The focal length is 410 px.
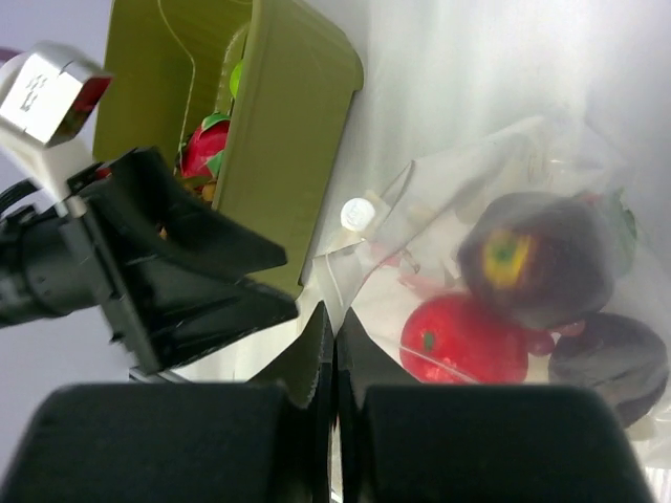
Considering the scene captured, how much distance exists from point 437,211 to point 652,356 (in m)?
0.184

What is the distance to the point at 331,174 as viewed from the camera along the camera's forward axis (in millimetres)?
473

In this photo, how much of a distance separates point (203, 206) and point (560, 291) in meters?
0.259

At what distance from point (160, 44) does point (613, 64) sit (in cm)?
48.7

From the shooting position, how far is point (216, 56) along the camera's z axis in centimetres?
55.0

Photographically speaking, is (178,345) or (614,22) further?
(614,22)

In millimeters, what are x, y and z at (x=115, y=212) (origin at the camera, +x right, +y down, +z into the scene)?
(-102, -20, 186)

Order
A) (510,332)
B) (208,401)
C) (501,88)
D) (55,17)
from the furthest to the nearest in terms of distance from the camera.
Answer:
1. (55,17)
2. (501,88)
3. (510,332)
4. (208,401)

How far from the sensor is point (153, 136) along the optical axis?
0.543m

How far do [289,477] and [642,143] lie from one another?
0.349 m

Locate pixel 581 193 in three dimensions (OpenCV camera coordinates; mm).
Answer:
(183, -47, 308)

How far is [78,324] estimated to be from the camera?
73.9 centimetres

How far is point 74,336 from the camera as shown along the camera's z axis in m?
0.738

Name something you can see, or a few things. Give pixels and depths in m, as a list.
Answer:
- red fruit [461,337]: 0.278 m
- red-and-green toy [204,147]: 0.448 m

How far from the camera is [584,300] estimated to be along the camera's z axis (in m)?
0.292

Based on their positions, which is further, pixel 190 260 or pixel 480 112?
pixel 480 112

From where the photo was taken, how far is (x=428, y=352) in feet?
0.898

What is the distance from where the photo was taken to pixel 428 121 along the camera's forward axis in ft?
1.301
